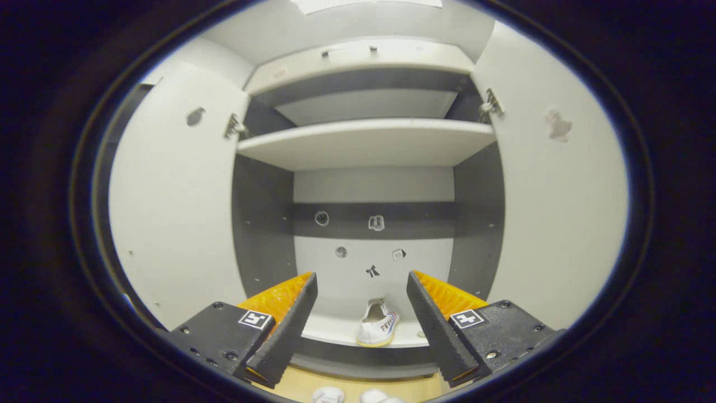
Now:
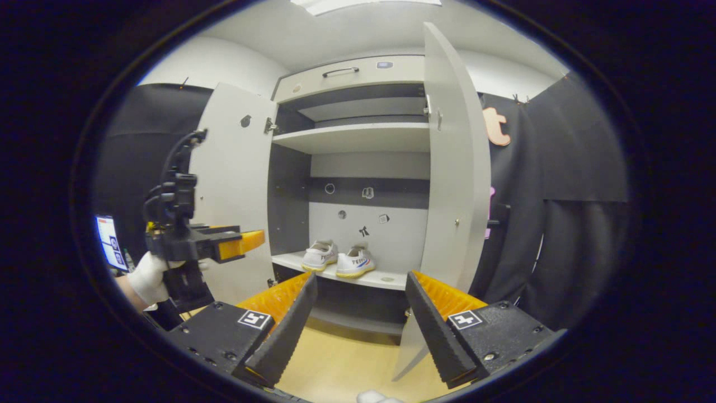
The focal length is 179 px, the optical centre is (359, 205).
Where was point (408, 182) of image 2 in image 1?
[429, 207]
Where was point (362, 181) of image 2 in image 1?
[367, 208]
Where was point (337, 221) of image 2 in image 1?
[335, 260]
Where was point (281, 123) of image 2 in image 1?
[251, 125]
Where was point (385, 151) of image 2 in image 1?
[398, 165]
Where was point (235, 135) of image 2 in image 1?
[177, 137]
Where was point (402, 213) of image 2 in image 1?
[423, 246]
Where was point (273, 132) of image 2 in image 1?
[238, 136]
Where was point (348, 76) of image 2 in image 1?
[360, 55]
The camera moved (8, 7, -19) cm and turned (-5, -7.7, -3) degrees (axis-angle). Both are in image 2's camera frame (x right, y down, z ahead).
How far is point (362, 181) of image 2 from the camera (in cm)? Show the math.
In image 1: (367, 208)
Lens distortion: small
Without the rotation = (367, 208) rotated by (5, 7.7, 3) degrees = (392, 193)
Parallax in x = 392 - 362 = 30 px
Pixels from centre = 392 - 359 = 33 px
Depth = (focal length * move right - pixels from centre * move ahead) / parallax = (179 * 8 - 33 * (-19)) / 30 = (1432 - (-627)) / 30 = 2059 / 30 = 68.6 cm
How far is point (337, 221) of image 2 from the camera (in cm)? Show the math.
In image 1: (335, 260)
Lens distortion: too large to triangulate
Estimated depth ≈ 73.4 cm
